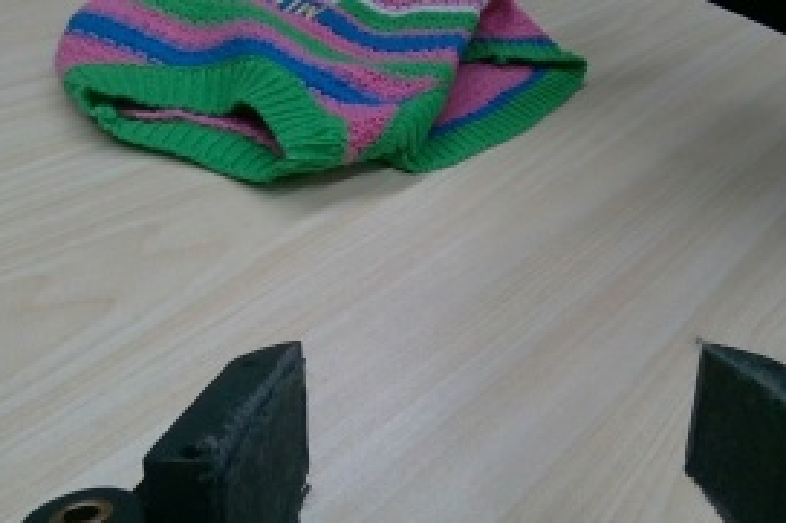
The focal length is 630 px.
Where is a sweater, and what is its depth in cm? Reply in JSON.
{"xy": [310, 76], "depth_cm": 24.8}
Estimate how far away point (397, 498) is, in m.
0.164
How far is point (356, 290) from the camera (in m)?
0.210
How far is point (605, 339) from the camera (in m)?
0.212
